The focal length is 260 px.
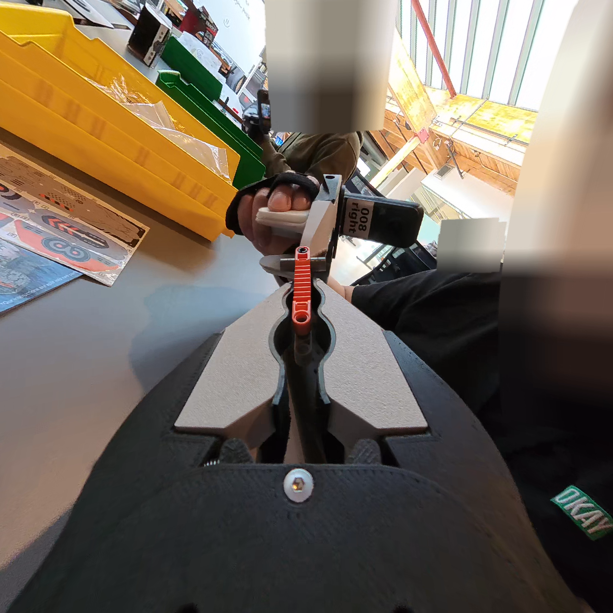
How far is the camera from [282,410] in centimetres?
7.6

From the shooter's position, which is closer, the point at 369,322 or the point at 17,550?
the point at 369,322

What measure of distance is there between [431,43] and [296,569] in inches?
274.06

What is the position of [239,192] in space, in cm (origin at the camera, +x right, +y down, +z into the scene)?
(-6.1, -10.5, 23.6)

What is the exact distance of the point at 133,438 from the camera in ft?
0.20

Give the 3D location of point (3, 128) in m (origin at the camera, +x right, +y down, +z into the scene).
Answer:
(-0.334, -0.196, 0.283)

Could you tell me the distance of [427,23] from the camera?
4.44 metres

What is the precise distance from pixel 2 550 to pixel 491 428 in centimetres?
37.6

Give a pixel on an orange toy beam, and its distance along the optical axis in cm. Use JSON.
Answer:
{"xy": [301, 285], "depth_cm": 12.6}

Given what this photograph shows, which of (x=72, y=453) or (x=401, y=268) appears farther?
(x=401, y=268)

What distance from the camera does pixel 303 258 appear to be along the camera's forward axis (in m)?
0.15

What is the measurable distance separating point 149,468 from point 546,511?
0.33 m

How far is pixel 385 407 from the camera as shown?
6.9cm

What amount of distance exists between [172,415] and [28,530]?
0.494 feet

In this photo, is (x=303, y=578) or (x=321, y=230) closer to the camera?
(x=303, y=578)

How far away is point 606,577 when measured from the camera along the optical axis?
194mm

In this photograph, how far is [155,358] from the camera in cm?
23.7

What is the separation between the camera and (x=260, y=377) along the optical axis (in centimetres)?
7.8
